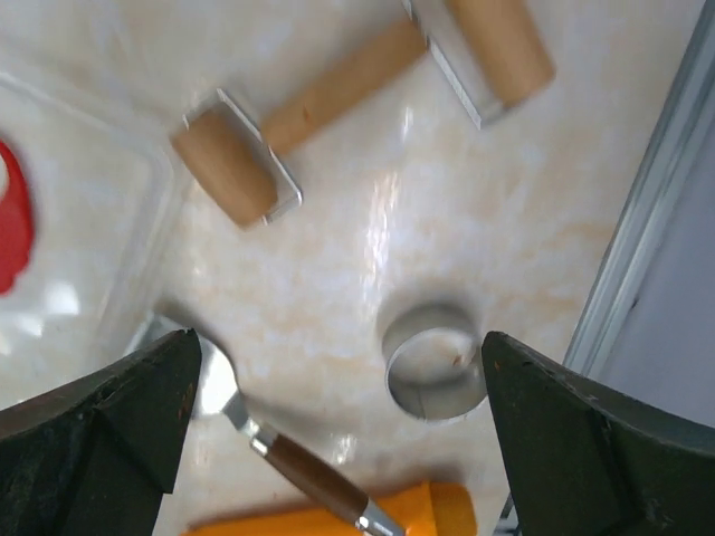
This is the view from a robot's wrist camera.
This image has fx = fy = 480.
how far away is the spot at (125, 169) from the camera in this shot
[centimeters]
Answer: 26.9 centimeters from the camera.
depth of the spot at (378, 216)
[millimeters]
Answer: 288 millimeters.
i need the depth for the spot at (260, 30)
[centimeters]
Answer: About 24.4 centimeters.
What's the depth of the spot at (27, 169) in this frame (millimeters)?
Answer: Looks like 266 millimeters.
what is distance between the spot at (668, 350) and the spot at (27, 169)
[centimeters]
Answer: Somewhere around 41.0 centimeters.
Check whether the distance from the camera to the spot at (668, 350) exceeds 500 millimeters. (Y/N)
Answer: N
